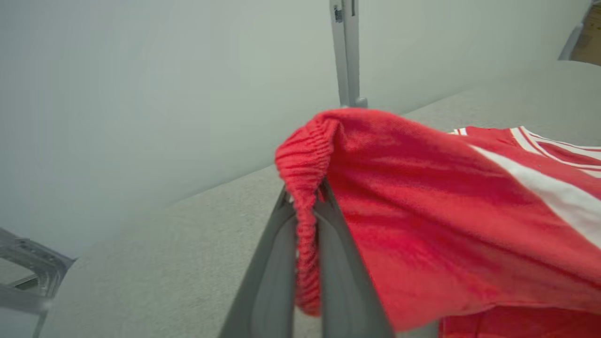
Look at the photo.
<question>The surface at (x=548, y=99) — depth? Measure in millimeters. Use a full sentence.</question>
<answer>The estimated depth of the surface at (x=548, y=99) from the camera is 305 millimeters.</answer>
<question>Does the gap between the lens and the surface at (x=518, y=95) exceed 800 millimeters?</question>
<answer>no</answer>
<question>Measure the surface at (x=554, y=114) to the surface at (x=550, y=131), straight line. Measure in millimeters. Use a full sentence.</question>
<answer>The vector from the surface at (x=554, y=114) to the surface at (x=550, y=131) has a length of 42 millimeters.</answer>
